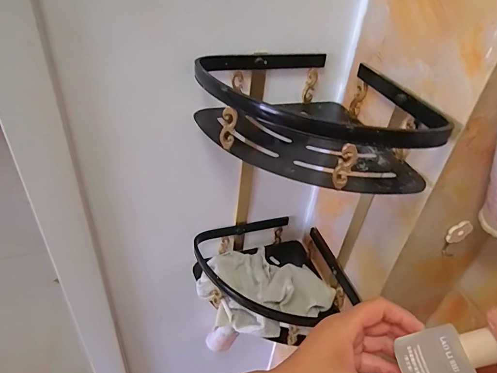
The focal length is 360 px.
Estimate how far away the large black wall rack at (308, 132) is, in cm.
43.9
